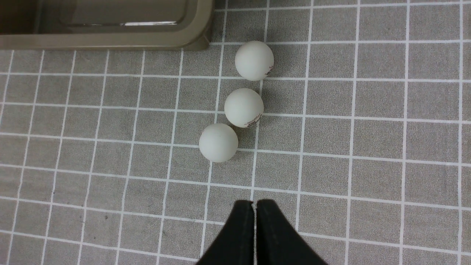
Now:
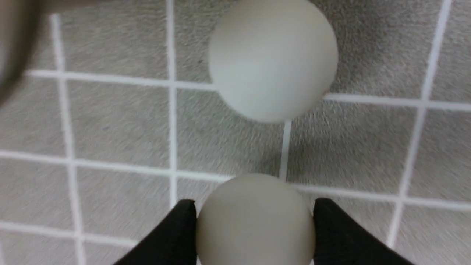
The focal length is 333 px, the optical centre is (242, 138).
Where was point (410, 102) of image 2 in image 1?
[302, 78]
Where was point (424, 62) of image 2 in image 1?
[305, 65]
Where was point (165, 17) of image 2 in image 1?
[219, 56]
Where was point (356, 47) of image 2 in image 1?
[282, 61]
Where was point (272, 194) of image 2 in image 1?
[250, 94]
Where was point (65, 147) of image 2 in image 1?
[177, 104]
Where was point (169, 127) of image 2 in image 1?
[217, 93]
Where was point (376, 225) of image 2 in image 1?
[296, 127]
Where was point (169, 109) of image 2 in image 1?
[218, 87]
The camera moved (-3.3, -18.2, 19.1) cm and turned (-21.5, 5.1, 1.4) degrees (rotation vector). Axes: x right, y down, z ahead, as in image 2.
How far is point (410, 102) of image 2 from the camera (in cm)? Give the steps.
In image 1: (302, 78)
Lens distortion: small
With the camera's turn undone = (302, 78) rotated by (21.5, -5.1, -1.4) degrees = (275, -67)
Disparity in y = -67 - 102 = -169 px
Pixels from centre = -67 - 138 = -205 px
Depth = (focal length * move down - pixels from centre * move ahead) / disparity = (333 * (-18.2) - (-205) * 19.1) / (-169) = (-6060.6 - (-3915.5)) / (-169) = -2145.1 / (-169) = 12.7 cm
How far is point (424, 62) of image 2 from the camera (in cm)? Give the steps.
In image 1: (305, 65)
Lens distortion: small
With the camera's turn undone = (305, 65) rotated by (21.5, -5.1, -1.4) degrees = (279, -85)
Disparity in y = -85 - 62 = -147 px
Pixels from centre = -85 - 138 = -223 px
Depth = (focal length * move down - pixels from centre * move ahead) / disparity = (333 * (-18.2) - (-223) * 19.1) / (-147) = (-6060.6 - (-4259.3)) / (-147) = -1801.3 / (-147) = 12.3 cm
